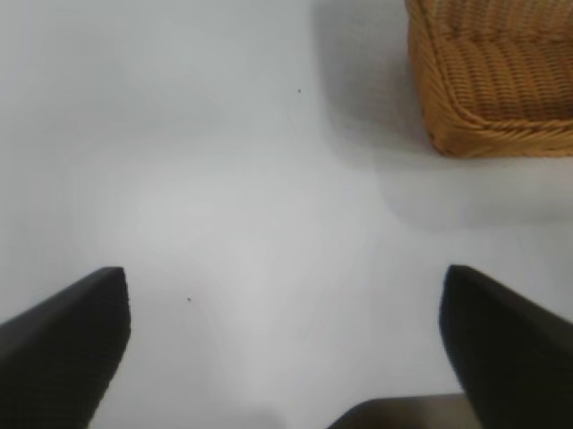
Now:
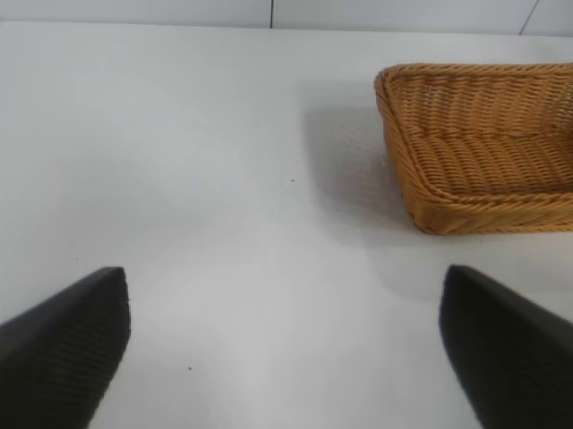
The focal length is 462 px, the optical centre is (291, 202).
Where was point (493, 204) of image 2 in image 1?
[529, 131]
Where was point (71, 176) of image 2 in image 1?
[47, 79]
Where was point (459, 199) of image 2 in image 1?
[491, 125]
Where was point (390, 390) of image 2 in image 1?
[395, 323]
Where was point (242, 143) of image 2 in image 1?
[242, 42]
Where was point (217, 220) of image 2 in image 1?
[214, 136]
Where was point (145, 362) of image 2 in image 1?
[141, 291]
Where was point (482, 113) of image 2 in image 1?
[523, 11]
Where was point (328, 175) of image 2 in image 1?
[339, 84]
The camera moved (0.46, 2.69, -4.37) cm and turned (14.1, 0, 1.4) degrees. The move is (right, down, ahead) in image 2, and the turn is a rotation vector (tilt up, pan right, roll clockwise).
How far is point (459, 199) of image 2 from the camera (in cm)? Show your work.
Same point in image 1: (491, 125)
Lens distortion: small
Without the rotation = (491, 125) rotated by (-14.1, 0, -1.4) degrees = (488, 235)
Parallax in y = 235 - 199 = 36 px
Pixels from centre = 235 - 202 = 33 px
Depth = (focal length · move down - pixels from centre · move ahead) / parallax = (462 · 2.69 - 33 · (-4.37)) / 36 = (1242.78 - (-144.21)) / 36 = 1386.99 / 36 = 38.5 cm
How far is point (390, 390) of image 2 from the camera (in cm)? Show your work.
Same point in image 1: (395, 323)
Lens distortion: small
Without the rotation = (395, 323) rotated by (-14.1, 0, -1.4) degrees = (410, 453)
Parallax in y = 453 - 390 = 63 px
Pixels from centre = 453 - 202 = 251 px
Depth = (focal length · move down - pixels from centre · move ahead) / parallax = (462 · 2.69 - 251 · (-4.37)) / 63 = (1242.78 - (-1096.87)) / 63 = 2339.65 / 63 = 37.1 cm
